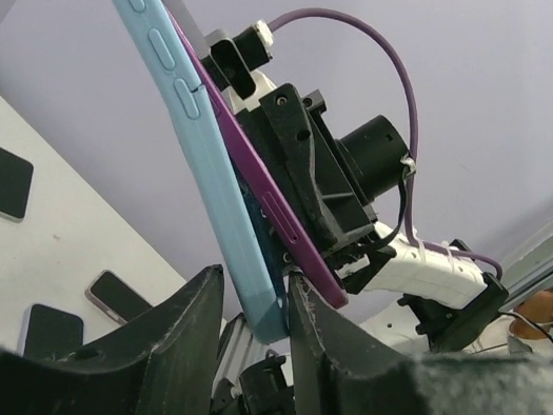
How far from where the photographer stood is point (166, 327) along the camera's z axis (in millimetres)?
89

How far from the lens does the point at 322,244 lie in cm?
18.6

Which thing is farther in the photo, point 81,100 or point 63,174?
point 81,100

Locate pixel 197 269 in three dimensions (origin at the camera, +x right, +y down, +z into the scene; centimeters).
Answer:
(-16.7, 13.1, 86.7)

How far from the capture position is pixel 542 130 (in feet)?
2.595

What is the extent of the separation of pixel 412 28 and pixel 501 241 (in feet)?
1.481

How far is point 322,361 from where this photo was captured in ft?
0.231

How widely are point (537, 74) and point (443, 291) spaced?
53.2 cm

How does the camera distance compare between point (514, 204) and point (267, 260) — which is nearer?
point (267, 260)

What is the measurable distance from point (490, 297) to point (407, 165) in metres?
0.266

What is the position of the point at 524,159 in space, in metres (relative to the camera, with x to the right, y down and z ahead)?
(0.475, -0.091, 0.804)

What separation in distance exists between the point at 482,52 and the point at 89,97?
74.0cm

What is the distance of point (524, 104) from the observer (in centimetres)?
78.2

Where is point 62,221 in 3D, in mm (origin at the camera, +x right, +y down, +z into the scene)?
(-344, 23, 656)

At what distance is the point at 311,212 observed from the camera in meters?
0.190

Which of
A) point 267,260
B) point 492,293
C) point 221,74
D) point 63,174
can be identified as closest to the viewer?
point 267,260

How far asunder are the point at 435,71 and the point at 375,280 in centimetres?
52.0

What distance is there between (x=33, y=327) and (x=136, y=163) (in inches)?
16.65

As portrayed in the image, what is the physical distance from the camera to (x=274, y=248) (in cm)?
16.1

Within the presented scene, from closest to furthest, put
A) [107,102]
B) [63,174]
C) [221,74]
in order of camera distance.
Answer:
[221,74], [63,174], [107,102]

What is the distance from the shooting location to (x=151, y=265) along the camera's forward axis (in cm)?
76.1

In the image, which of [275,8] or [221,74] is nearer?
[221,74]

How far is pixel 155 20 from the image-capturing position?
0.116m
